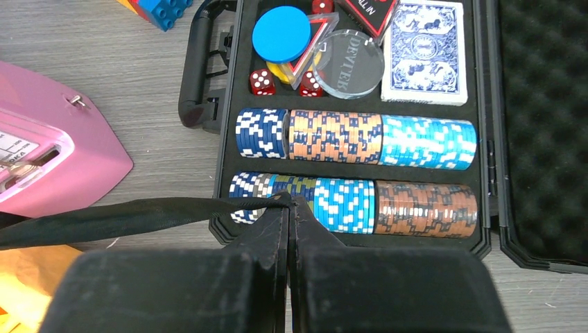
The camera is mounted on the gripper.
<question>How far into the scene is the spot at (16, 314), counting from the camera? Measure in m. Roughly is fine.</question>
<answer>0.19 meters</answer>
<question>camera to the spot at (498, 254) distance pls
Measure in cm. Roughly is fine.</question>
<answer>26 centimeters</answer>
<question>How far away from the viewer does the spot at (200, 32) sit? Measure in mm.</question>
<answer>294 millimeters</answer>
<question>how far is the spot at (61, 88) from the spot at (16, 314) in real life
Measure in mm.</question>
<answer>190 millimeters</answer>
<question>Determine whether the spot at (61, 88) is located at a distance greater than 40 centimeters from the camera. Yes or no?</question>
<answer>no</answer>
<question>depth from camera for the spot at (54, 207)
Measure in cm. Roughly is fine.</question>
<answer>26 centimeters</answer>
